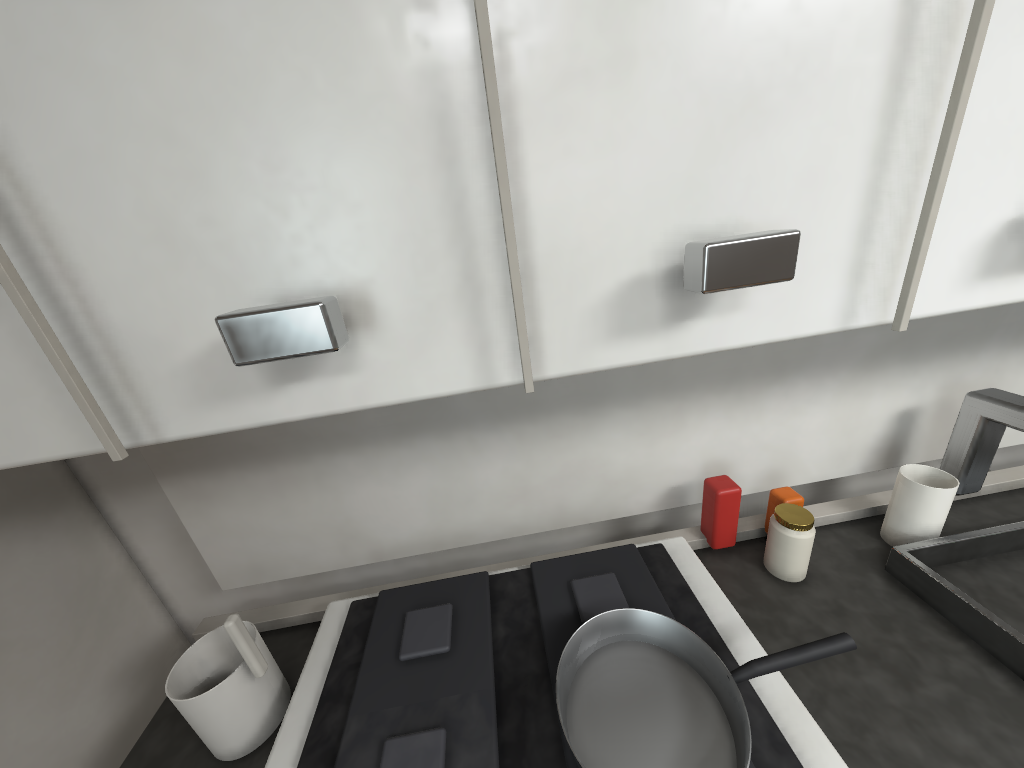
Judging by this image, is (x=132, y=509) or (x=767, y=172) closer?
(x=767, y=172)

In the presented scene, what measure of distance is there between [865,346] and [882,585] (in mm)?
604

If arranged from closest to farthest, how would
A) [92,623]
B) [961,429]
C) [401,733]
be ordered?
[401,733]
[961,429]
[92,623]

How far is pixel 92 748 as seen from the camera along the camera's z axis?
3.369ft

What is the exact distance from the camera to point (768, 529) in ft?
3.104

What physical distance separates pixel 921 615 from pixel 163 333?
1463mm

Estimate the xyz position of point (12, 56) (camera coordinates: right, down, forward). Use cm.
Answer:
(-42.6, -28.0, 31.7)

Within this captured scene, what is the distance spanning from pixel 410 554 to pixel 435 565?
29.0 centimetres

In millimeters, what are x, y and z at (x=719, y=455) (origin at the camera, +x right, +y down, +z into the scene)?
(613, 211, 1099)

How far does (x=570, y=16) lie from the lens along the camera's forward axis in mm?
347

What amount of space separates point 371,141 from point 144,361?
1.154ft

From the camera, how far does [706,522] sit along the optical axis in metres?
1.023

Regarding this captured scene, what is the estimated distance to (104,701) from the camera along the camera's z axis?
1073 millimetres

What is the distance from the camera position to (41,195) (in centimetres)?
35.4

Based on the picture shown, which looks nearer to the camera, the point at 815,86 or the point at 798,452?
the point at 815,86

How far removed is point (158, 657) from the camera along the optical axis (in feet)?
4.085

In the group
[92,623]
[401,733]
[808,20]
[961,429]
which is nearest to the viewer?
[808,20]

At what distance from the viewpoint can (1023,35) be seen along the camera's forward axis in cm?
39.1

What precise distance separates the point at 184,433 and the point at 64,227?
0.235 m

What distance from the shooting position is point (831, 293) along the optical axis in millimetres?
475

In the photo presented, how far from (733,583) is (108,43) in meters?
1.365

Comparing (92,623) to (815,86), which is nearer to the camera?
(815,86)

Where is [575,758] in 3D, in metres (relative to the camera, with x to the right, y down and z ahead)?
(0.084, 0.495, 0.492)
